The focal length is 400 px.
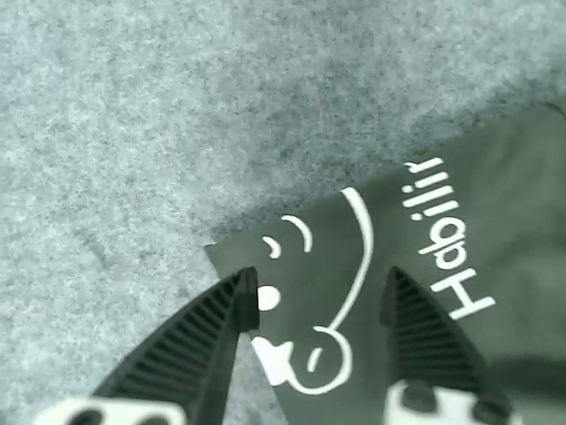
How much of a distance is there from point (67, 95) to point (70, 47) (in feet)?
0.067

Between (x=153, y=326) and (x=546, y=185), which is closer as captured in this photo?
(x=546, y=185)

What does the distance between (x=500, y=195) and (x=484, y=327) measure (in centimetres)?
5.6

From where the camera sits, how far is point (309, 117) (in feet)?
0.581

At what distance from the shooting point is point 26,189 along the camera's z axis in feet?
0.589

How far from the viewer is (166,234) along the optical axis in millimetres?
182

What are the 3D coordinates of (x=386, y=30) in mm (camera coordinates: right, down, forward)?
(46, -79, 173)

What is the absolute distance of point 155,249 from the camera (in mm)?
183

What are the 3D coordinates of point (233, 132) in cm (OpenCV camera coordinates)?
(-2.1, -3.6, 17.8)

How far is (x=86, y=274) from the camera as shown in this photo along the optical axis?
18.4 cm

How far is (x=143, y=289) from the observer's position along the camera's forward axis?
7.27 inches

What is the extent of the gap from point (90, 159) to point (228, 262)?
77 millimetres

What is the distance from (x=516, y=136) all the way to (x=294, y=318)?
0.117m

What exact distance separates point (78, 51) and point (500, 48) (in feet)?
0.601

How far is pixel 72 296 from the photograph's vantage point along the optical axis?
18.5cm

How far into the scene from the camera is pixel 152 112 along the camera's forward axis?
6.95 inches

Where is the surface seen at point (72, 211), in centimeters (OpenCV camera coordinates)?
(-9.4, -0.1, 18.1)

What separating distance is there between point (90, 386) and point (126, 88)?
5.48 inches

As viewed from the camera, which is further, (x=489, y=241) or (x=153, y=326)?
(x=153, y=326)

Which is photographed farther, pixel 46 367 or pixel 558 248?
pixel 46 367

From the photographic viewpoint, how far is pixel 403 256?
0.541ft
